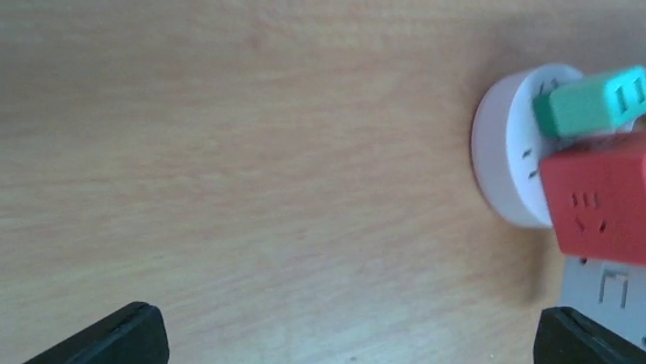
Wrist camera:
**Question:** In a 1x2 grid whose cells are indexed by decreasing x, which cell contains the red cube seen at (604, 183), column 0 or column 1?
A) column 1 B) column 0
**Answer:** B) column 0

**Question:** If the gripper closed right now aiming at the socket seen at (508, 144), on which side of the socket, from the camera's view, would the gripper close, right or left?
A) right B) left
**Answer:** B) left

